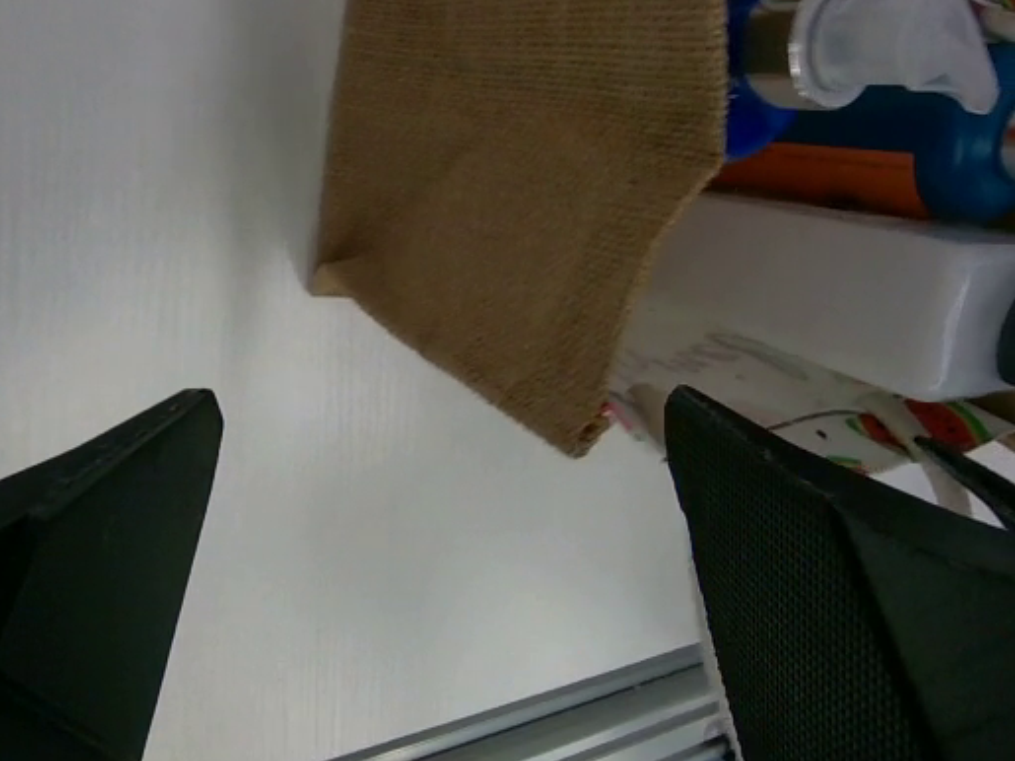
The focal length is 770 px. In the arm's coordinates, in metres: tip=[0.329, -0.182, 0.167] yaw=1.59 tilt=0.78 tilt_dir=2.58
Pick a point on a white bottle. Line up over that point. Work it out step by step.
White bottle: pixel (921, 308)
Going straight down, the gripper lands at: (241, 277)
Error right in the image: about 0.153 m
Error up in the image: about 0.001 m
Image right, in the arm's axes = (cos(yaw), sin(yaw)) = (cos(1.59), sin(1.59)) = (-0.019, 1.000)
Image up, in the arm's axes = (-sin(yaw), cos(yaw)) = (-1.000, -0.019)
Move = error right * image right + error up * image up = 0.153 * (-0.019, 1.000) + 0.001 * (-1.000, -0.019) = (-0.004, 0.153) m
New position = tip + move = (0.329, -0.182) + (-0.004, 0.153) = (0.325, -0.029) m
Length of the move = sqrt((-0.004)^2 + 0.153^2) = 0.153 m
Lined up to begin with (within 0.02 m)? 0.153 >= 0.02, so no
